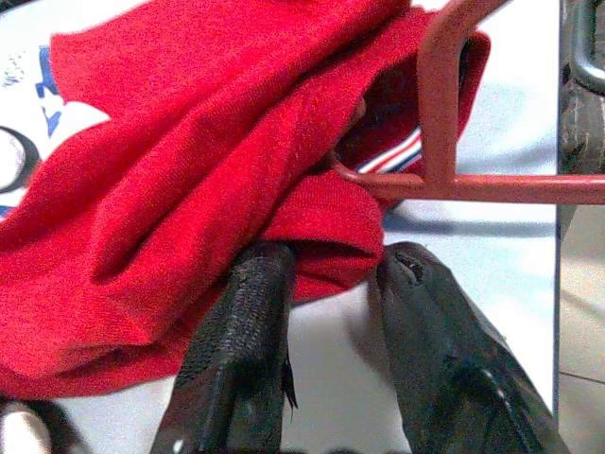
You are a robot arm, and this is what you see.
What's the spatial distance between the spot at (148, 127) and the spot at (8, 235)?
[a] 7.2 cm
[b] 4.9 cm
b
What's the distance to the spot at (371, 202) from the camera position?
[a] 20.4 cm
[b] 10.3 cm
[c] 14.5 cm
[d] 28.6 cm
b
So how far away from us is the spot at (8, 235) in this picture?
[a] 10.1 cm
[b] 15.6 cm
a
